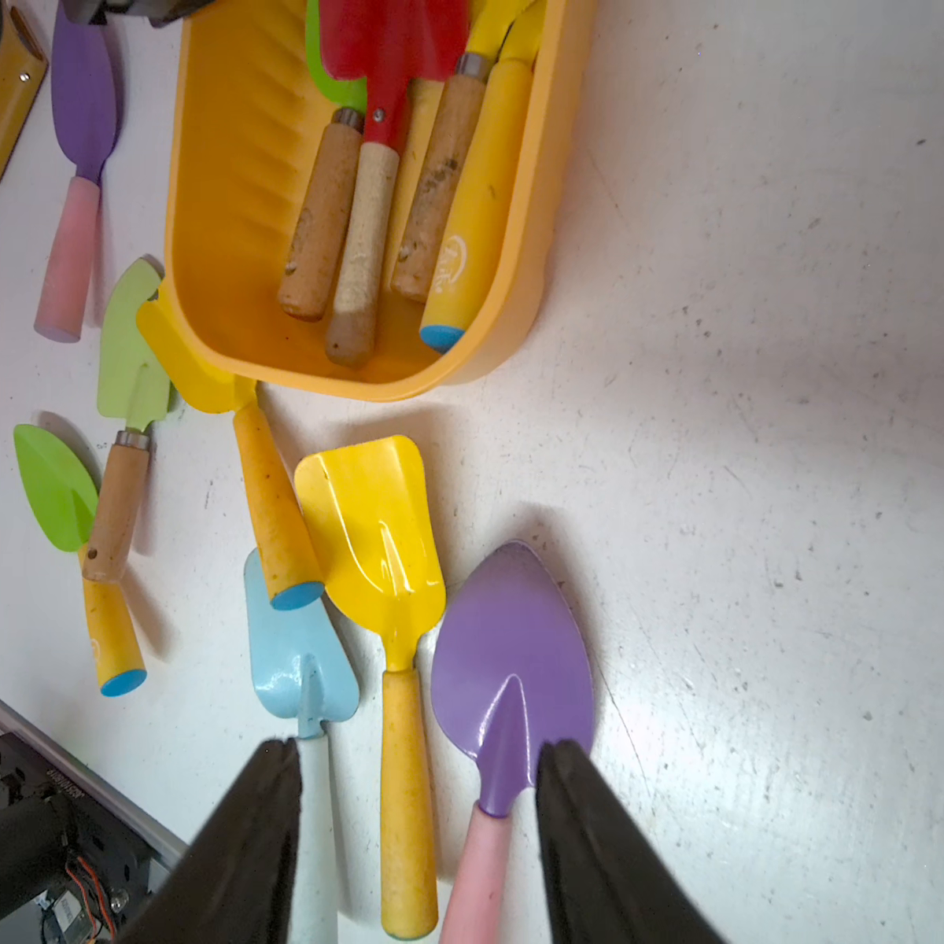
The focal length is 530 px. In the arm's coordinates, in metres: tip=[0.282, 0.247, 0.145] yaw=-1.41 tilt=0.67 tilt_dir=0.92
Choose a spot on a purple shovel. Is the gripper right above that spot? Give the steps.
Purple shovel: at (514, 699)
Spot straight below the gripper: (594, 605)
Gap right in the image ≈ -0.032 m
Gap up in the image ≈ -0.039 m
Image right, in the arm's axes = (cos(yaw), sin(yaw)) = (cos(-1.41), sin(-1.41)) = (0.160, -0.987)
Image up, in the arm's axes = (-sin(yaw), cos(yaw)) = (0.987, 0.160)
Move = gap right × image right + gap up × image up = -0.032 × (0.160, -0.987) + (-0.039) × (0.987, 0.160) = (-0.044, 0.025) m
Target = tip + move = (0.282, 0.247) + (-0.044, 0.025) = (0.238, 0.272) m
Distance to move = √((-0.044)² + 0.025²) = 0.051 m
Lined up (within 0.02 m)? 0.051 ≥ 0.02, so no
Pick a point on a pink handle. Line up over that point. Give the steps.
Pink handle: at (68, 270)
Spot straight below the gripper: (594, 605)
Gap right in the image ≈ -0.326 m
Gap up in the image ≈ 0.171 m
Image right, in the arm's axes = (cos(yaw), sin(yaw)) = (cos(-1.41), sin(-1.41)) = (0.160, -0.987)
Image up, in the arm's axes = (-sin(yaw), cos(yaw)) = (0.987, 0.160)
Move = gap right × image right + gap up × image up = -0.326 × (0.160, -0.987) + 0.171 × (0.987, 0.160) = (0.117, 0.349) m
Target = tip + move = (0.282, 0.247) + (0.117, 0.349) = (0.399, 0.596) m
Distance to move = √(0.117² + 0.349²) = 0.368 m
Already lined up (within 0.02 m)? 0.368 ≥ 0.02, so no
